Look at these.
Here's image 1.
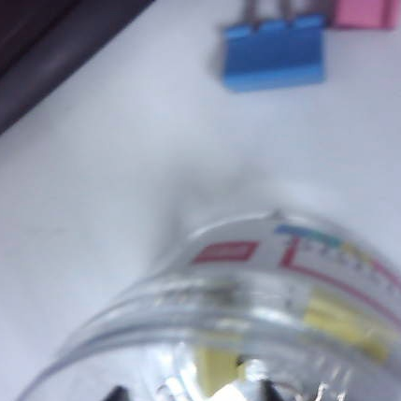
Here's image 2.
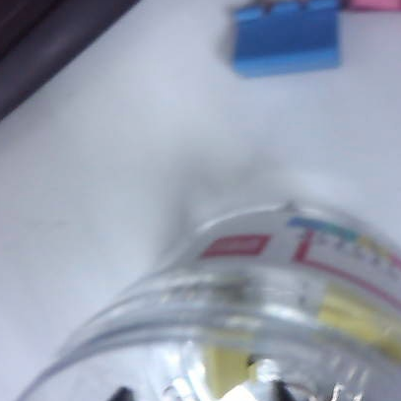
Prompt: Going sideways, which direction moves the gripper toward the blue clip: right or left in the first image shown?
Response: right

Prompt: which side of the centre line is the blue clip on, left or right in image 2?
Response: right

